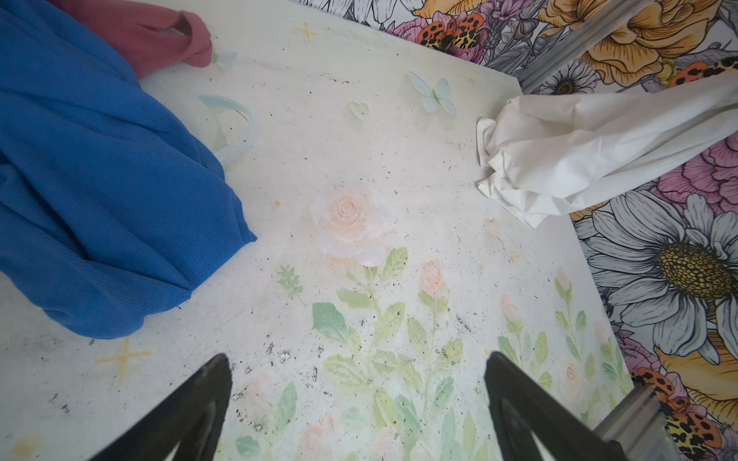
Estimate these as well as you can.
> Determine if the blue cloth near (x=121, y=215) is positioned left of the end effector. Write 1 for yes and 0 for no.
1
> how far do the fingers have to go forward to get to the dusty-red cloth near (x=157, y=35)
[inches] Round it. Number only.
10
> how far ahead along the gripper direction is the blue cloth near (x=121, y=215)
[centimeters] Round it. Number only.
12
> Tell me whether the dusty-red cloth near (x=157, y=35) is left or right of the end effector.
left
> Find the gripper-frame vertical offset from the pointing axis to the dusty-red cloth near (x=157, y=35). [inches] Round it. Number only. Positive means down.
-5
